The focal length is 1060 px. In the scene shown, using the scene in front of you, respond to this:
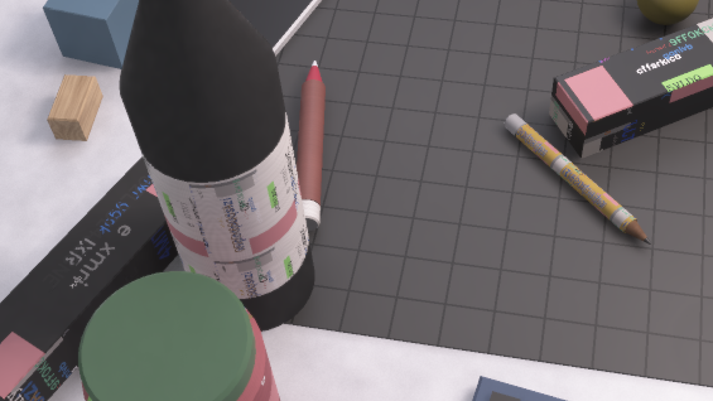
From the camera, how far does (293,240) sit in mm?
588

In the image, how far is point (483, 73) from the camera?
745 millimetres

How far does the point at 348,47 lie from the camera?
768 mm

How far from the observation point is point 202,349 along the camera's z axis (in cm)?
46.8

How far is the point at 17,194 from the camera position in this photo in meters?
0.711

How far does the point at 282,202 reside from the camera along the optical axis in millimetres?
555

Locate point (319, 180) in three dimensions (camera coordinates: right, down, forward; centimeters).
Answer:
(-2.4, -1.3, 68.4)

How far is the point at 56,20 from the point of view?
2.464ft

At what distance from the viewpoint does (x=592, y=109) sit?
671 mm

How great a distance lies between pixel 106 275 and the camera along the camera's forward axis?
621 millimetres
